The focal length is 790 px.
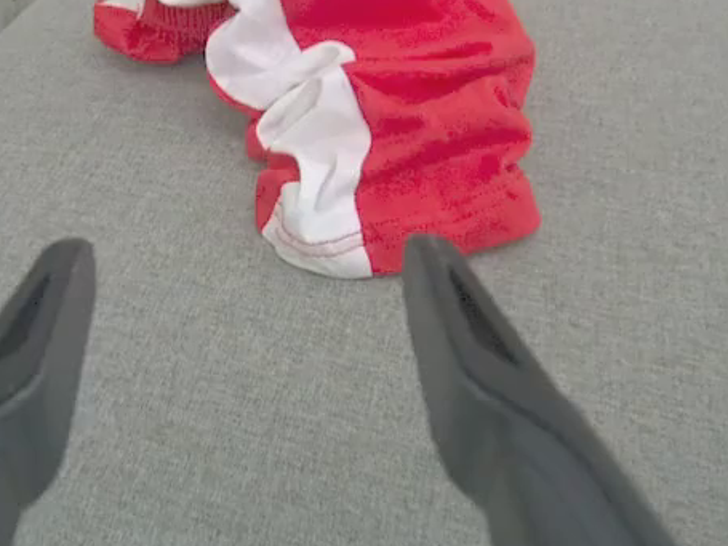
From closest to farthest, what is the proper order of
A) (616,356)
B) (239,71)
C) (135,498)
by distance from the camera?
(135,498), (616,356), (239,71)

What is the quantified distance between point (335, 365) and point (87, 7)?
26.9cm

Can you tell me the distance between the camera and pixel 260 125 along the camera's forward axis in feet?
0.966

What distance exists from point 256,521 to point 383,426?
0.046 metres

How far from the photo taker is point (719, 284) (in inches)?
11.02

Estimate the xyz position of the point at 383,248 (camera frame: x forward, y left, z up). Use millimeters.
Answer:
(265, -6, 9)

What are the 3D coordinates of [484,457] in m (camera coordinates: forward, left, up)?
(0.088, -0.012, -0.019)

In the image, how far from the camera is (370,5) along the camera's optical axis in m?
0.309

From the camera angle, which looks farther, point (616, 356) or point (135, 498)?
point (616, 356)

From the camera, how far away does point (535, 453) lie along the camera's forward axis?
0.081 meters

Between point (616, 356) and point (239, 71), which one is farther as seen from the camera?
point (239, 71)

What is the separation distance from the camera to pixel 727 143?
0.328m

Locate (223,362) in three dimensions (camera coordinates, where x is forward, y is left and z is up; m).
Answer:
(0.249, 0.045, -0.028)

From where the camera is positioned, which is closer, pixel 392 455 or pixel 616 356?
pixel 392 455

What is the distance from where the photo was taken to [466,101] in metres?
0.275

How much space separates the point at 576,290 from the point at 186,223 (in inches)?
5.39

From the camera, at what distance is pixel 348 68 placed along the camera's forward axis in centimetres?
27.2

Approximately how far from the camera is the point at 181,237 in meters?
0.279

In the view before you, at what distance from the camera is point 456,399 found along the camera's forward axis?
0.296ft

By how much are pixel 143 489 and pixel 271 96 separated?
0.494 ft

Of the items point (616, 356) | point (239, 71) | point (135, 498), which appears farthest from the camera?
point (239, 71)

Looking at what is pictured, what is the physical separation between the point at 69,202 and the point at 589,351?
0.193 metres

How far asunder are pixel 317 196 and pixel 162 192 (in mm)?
71
